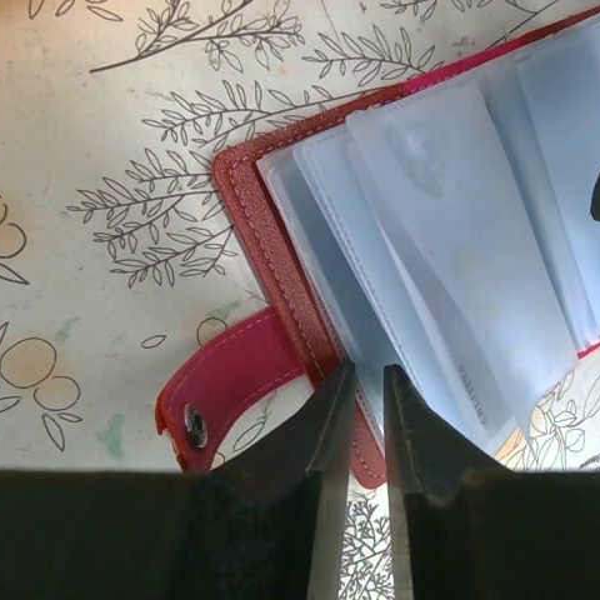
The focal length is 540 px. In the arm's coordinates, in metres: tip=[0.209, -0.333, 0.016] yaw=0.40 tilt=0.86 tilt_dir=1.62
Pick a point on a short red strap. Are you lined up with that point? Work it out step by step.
Short red strap: at (244, 365)
Where the gripper would land if lowered straight down: (367, 371)
Offset right in the picture ≈ -0.034 m
Offset up in the picture ≈ 0.004 m
Picture right, in the arm's axes = (cos(yaw), sin(yaw)) = (cos(0.40), sin(0.40)) = (0.921, 0.389)
Picture up, in the arm's axes = (-sin(yaw), cos(yaw)) = (-0.389, 0.921)
Move = offset right * picture right + offset up * picture up = -0.034 * (0.921, 0.389) + 0.004 * (-0.389, 0.921) = (-0.033, -0.010) m
Target = tip + move = (0.209, -0.333) + (-0.033, -0.010) = (0.176, -0.343) m
Length of the move = sqrt((-0.033)^2 + (-0.010)^2) = 0.034 m
Lined up (within 0.02 m)? 0.034 >= 0.02, so no
